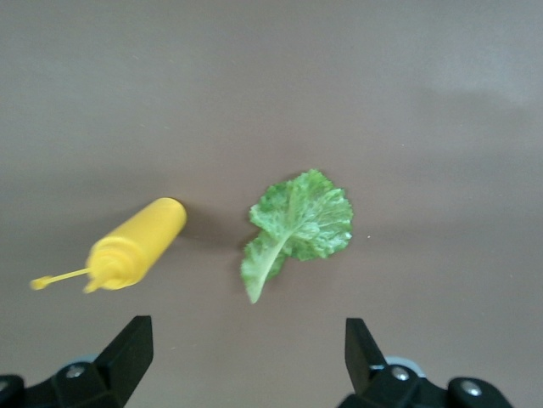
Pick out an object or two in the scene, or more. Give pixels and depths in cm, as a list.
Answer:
- yellow squeeze bottle (137, 245): 28.6 cm
- lettuce leaf (296, 226): 39.5 cm

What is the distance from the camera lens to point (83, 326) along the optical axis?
1.524ft

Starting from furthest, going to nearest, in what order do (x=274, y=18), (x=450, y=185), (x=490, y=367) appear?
(x=490, y=367) → (x=450, y=185) → (x=274, y=18)

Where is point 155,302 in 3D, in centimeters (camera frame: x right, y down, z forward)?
(-16.3, 13.3, 45.2)

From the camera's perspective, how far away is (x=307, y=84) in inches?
14.66

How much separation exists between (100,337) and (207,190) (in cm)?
27.5

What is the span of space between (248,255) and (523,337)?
0.403m

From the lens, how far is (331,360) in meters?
0.471

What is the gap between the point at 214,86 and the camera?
14.76 inches

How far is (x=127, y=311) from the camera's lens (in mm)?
456

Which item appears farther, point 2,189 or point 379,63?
point 2,189

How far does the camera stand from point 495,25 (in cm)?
35.3

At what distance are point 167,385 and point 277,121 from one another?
0.417 m

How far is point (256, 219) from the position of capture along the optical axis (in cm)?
39.8

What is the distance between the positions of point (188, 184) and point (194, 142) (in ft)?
0.174

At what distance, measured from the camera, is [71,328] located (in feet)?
1.528

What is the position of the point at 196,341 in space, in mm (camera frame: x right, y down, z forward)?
(-110, 193, 467)

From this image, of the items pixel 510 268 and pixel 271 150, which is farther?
pixel 510 268
